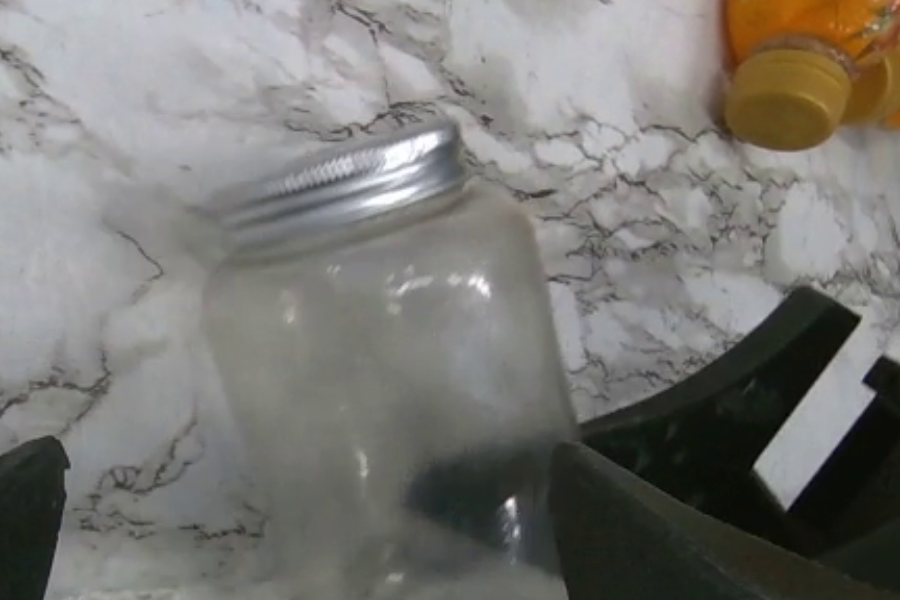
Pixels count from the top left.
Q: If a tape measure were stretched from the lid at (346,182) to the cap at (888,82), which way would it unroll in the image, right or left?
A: right
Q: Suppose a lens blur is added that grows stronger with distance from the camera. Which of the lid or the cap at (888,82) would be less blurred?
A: the lid
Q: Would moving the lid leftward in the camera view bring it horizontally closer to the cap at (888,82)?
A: no
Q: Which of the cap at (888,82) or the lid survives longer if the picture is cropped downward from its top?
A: the lid
